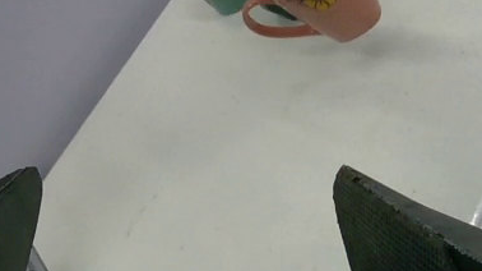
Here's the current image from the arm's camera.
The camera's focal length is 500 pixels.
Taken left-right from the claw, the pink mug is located 12 cm to the right.
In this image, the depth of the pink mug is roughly 42 cm.
